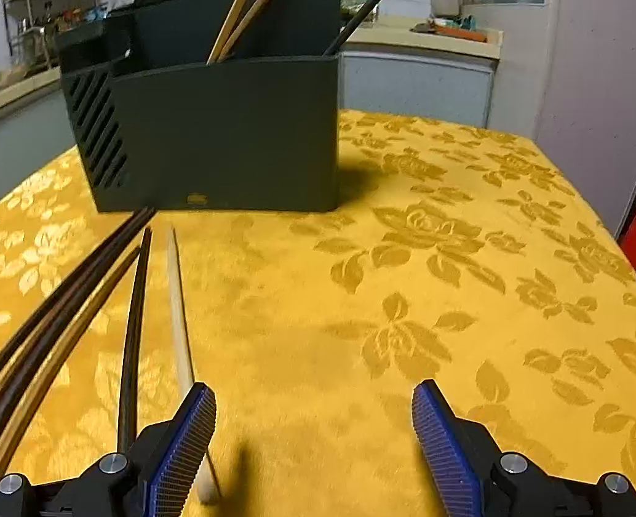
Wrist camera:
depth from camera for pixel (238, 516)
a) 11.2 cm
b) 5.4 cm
a
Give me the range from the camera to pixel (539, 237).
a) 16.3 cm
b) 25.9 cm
b
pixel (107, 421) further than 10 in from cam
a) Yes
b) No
b
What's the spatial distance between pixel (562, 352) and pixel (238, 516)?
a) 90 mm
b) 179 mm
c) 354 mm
b
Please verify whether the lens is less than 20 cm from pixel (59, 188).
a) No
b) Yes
a
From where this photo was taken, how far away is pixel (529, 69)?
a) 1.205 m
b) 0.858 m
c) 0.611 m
c
